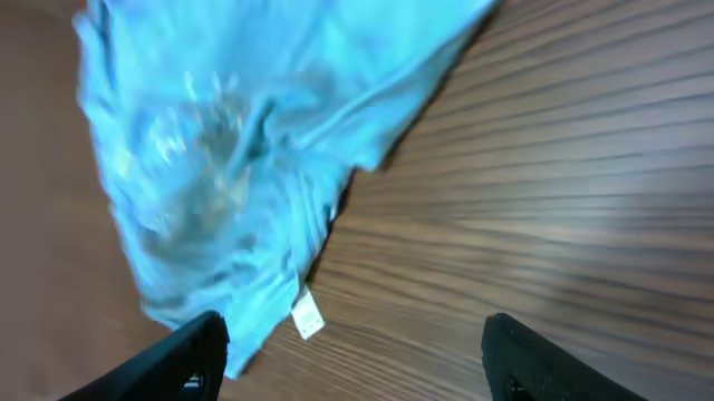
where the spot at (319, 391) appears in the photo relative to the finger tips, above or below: Below
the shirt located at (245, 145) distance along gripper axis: 219 millimetres
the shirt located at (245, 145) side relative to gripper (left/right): Left
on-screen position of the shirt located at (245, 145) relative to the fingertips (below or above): Above
